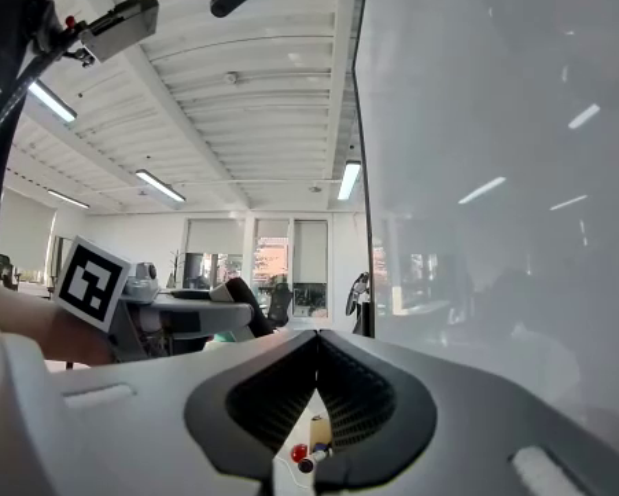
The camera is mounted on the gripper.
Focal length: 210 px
Would you say the spot at pixel (276, 132) lies more than 4.1 metres from where the camera is? (Y/N) -> N.
Is the spot at pixel (465, 142) nearer than 0.06 metres to the camera or not? (Y/N) -> N.
Please report the distance between the lens and the spot at pixel (343, 208). (in metres) -> 3.75
Range to the spot at pixel (319, 322)? (in metres) -> 3.57
